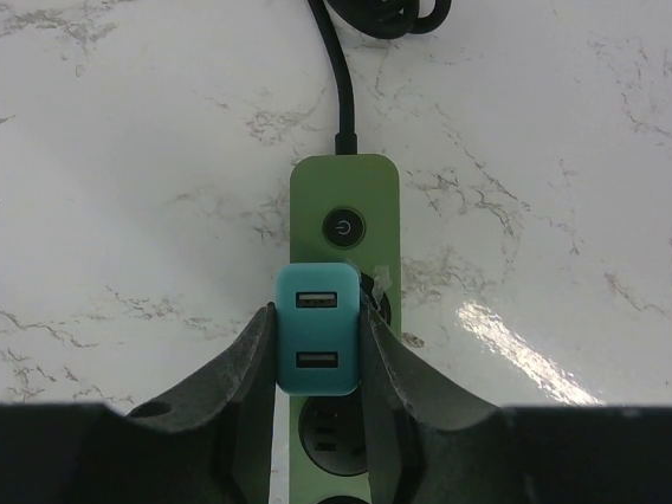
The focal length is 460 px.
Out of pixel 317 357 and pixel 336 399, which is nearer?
pixel 317 357

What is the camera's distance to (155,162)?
0.755 feet

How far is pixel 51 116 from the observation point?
0.238 metres

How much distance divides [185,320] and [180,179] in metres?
0.069

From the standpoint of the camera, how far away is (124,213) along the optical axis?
229 millimetres

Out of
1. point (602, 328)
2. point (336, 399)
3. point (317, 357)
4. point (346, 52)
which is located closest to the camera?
point (317, 357)

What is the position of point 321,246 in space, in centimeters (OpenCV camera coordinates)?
(-0.6, -0.2, 19.0)

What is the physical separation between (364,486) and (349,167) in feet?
0.417

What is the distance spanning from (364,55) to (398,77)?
20mm

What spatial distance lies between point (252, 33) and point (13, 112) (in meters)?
0.135

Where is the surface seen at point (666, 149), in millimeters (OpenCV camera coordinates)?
(147, -46, 208)

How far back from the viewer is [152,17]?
23.8 cm

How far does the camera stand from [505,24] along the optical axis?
220 millimetres

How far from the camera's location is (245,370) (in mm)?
94

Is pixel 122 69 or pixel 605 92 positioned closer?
pixel 605 92

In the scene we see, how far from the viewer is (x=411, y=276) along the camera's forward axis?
8.40 inches

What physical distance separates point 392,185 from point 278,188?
0.200 feet

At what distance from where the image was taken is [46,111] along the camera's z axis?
0.783 feet

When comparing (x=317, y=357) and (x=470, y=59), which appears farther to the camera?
(x=470, y=59)

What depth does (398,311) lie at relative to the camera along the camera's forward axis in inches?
7.39

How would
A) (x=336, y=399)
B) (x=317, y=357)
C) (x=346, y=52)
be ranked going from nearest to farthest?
(x=317, y=357), (x=336, y=399), (x=346, y=52)

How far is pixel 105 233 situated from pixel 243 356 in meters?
0.162

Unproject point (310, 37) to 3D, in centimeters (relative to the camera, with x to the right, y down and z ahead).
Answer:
(-1.3, -10.6, 22.8)
